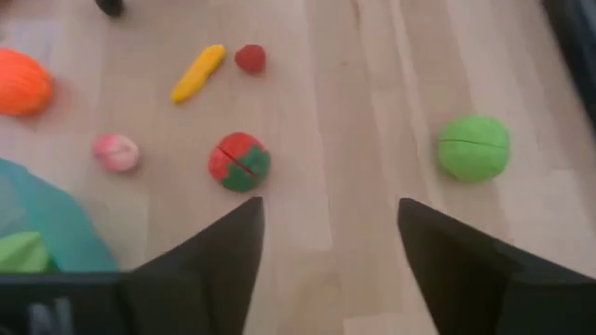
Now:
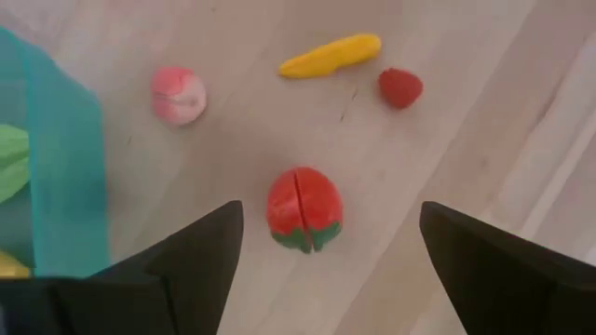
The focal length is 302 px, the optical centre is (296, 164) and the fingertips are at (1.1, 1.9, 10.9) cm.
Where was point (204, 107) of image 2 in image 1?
[138, 150]
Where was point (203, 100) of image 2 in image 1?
[134, 146]
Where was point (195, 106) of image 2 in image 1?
[130, 151]
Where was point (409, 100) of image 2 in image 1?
[262, 61]
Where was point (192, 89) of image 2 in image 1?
[121, 141]
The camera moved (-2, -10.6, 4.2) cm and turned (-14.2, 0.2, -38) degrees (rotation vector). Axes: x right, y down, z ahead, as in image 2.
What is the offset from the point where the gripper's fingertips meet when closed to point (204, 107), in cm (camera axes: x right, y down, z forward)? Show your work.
In image 1: (138, 150)
Lens distortion: small
With the camera's turn undone = (138, 150) rotated by (14.2, -0.2, 38) degrees = (194, -28)
Shift in y = -28 - 107 = -135 px
Pixels from centre = -28 - 164 = -192 px
Depth = (focal length × move down - pixels from centre × move ahead) / shift = (302 × (-10.6) - (-192) × 4.2) / (-135) = (-3201.2 - (-806.4)) / (-135) = -2394.8 / (-135) = 17.7 cm
Right of the camera = (x - centre x) × depth / focal length = (204 - 296) × 17.7 / 302 = -5.4 cm
Down from the camera = (y - centre y) × depth / focal length = (107 - 164) × 17.7 / 302 = -3.3 cm
Offset = (right, down, depth) - fingertips = (-5.4, -3.3, 17.7) - (1.1, 1.9, 10.9) = (-6.5, -5.2, 6.8) cm
Between the fingers? no
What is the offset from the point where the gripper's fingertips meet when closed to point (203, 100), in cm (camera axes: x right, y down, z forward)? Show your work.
In image 1: (134, 146)
Lens distortion: small
With the camera's turn undone = (134, 146) rotated by (14.2, -0.2, 38) degrees = (193, -35)
Shift in y = -35 - 100 = -135 px
Pixels from centre = -35 - 164 = -199 px
Depth = (focal length × move down - pixels from centre × move ahead) / shift = (302 × (-10.6) - (-199) × 4.2) / (-135) = (-3201.2 - (-835.8)) / (-135) = -2365.4 / (-135) = 17.5 cm
Right of the camera = (x - centre x) × depth / focal length = (203 - 296) × 17.5 / 302 = -5.4 cm
Down from the camera = (y - centre y) × depth / focal length = (100 - 164) × 17.5 / 302 = -3.7 cm
Offset = (right, down, depth) - fingertips = (-5.4, -3.7, 17.5) - (1.1, 1.9, 10.9) = (-6.5, -5.6, 6.6) cm
Between the fingers? no
